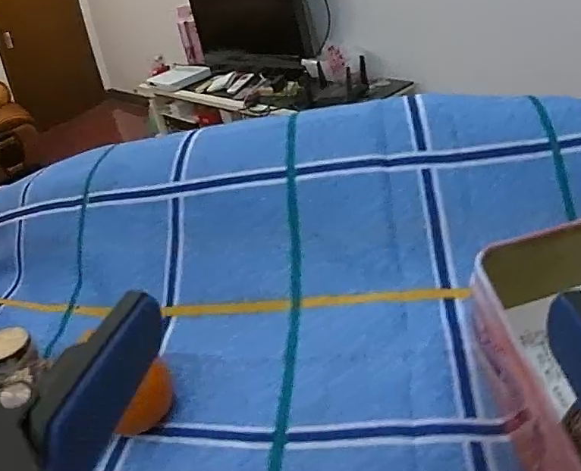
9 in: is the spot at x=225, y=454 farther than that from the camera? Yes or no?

no

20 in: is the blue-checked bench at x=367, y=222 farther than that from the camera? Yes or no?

no

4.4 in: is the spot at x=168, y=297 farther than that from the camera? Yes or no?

yes

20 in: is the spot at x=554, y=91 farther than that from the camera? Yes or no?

yes

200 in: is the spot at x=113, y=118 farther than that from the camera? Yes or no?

no

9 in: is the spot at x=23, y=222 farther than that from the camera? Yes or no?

yes

